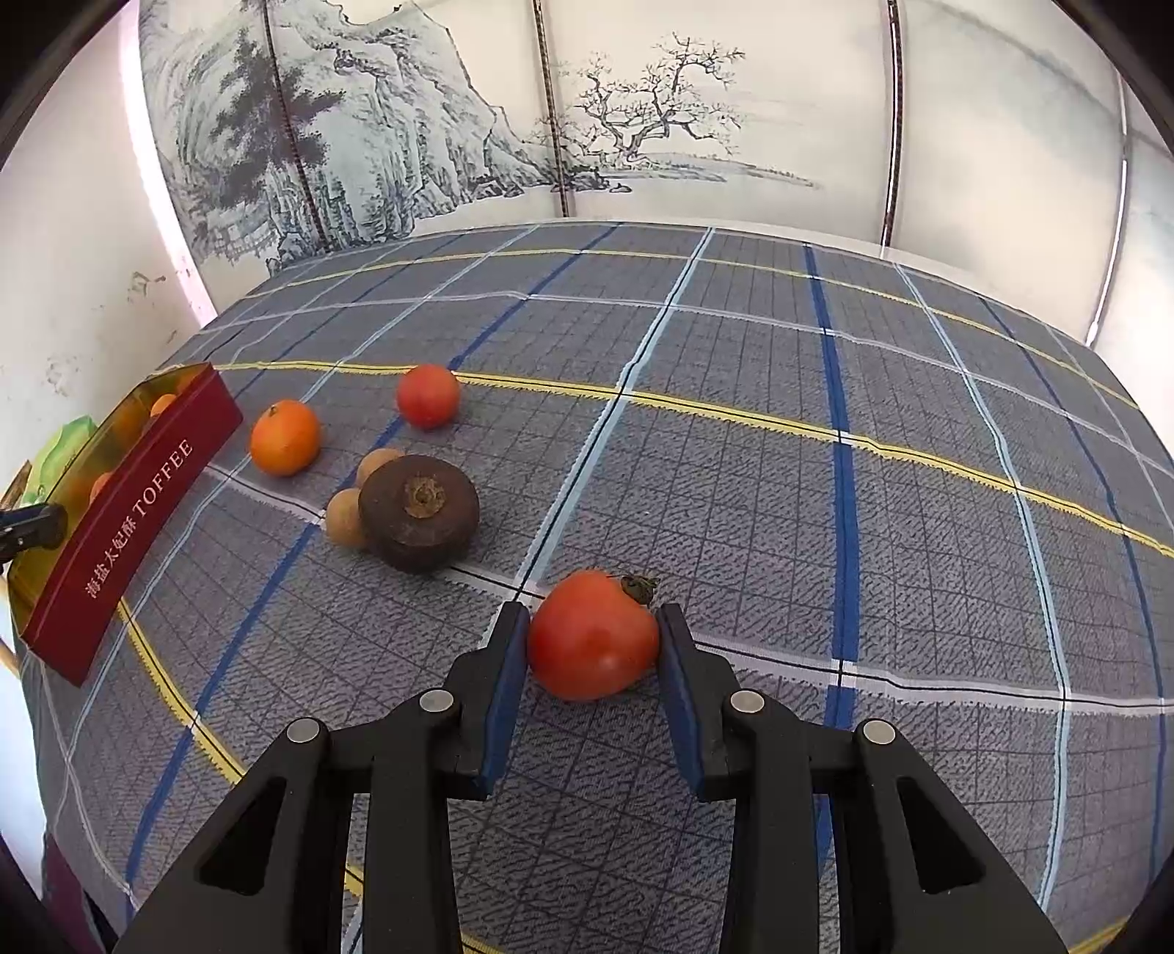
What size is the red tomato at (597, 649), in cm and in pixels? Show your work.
Physical size: about 2.9 cm
Edge pixels: (546, 598), (631, 683)
Size in the image = sqrt((631 - 546)^2 + (683 - 598)^2) = 120 px
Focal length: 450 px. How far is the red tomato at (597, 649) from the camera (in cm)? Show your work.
Depth = focal length * physical size / size in the image = 450 * 2.9 / 120 = 10.9 cm
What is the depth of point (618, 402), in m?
0.207
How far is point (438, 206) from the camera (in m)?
0.621
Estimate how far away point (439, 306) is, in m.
0.322
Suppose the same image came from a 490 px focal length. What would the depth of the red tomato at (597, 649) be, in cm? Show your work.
Depth = focal length * physical size / size in the image = 490 * 2.9 / 120 = 11.8 cm
